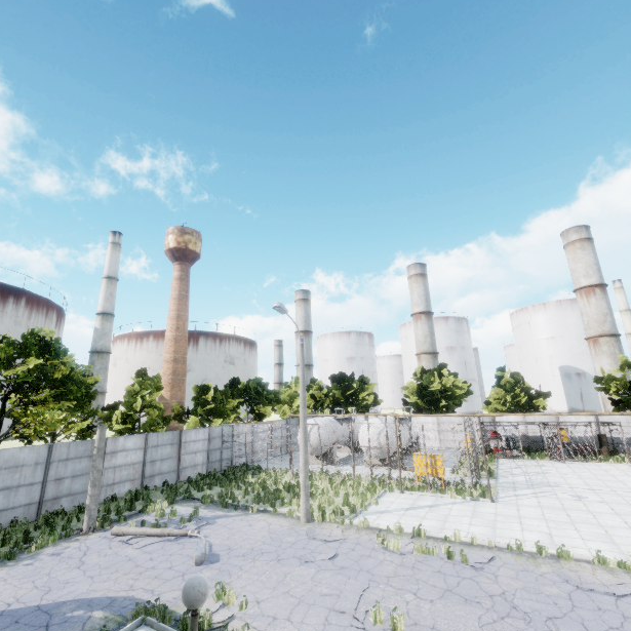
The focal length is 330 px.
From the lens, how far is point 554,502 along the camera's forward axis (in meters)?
17.5

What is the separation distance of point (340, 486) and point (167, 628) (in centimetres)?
1444

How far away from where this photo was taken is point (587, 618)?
8349 millimetres

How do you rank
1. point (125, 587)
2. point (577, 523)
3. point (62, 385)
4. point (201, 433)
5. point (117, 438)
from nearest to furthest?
point (125, 587), point (577, 523), point (62, 385), point (117, 438), point (201, 433)

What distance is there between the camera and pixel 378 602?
9111 millimetres

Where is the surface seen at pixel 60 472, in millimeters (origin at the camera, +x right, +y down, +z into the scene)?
(-14043, 8679, 17755)

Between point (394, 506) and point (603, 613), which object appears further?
point (394, 506)

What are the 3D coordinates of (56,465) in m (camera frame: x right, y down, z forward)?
(-14.15, 8.25, 17.68)

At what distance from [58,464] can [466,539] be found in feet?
67.5

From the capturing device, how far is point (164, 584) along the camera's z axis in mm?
10366

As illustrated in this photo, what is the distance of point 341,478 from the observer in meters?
24.2

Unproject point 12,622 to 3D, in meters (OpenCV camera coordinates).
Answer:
(-8.14, 8.27, 8.65)

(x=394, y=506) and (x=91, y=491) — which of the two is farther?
(x=394, y=506)

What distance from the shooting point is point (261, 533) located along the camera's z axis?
14344 mm

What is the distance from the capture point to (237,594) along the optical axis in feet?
31.9

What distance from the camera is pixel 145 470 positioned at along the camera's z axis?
22.1 metres

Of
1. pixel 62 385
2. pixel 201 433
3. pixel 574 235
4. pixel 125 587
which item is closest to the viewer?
pixel 125 587

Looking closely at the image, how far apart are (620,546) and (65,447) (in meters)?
25.9

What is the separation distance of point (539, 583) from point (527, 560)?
5.04 feet

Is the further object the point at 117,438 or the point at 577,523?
the point at 117,438

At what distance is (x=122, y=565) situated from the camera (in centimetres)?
1165

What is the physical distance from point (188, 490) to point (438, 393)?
32221 mm

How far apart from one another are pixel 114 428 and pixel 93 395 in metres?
5.03
